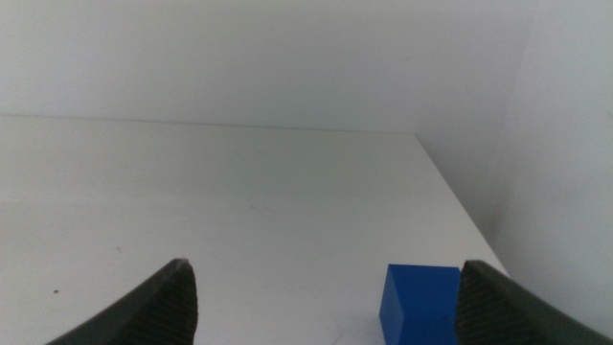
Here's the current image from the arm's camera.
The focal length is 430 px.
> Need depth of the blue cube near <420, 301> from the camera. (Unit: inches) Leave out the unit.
10.6
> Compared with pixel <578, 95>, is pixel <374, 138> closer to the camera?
Nope
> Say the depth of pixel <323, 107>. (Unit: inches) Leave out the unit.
25.2
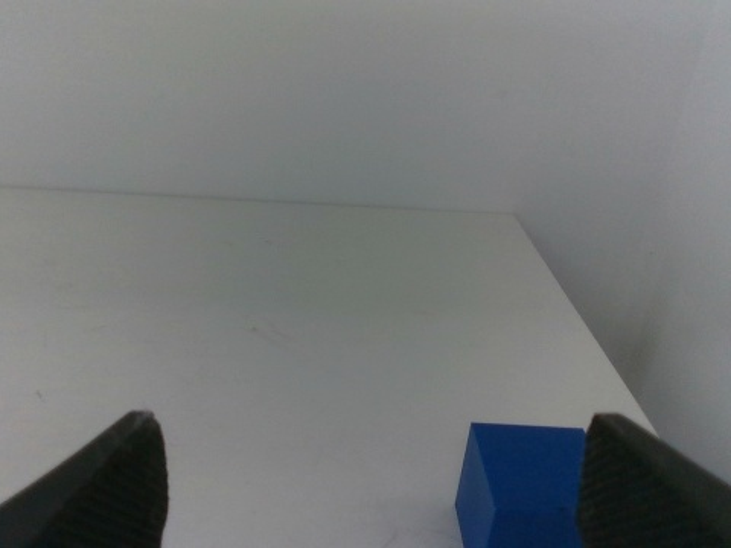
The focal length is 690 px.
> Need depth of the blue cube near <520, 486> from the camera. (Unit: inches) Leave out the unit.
10.5
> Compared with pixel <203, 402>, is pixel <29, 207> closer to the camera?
Nope
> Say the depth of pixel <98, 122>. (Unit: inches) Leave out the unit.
23.6
